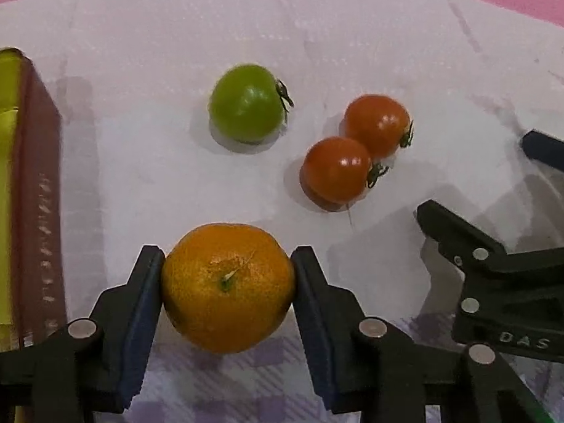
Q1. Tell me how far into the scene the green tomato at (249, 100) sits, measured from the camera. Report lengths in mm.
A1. I'd estimate 174 mm.

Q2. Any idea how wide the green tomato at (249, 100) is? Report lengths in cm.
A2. 3.7 cm

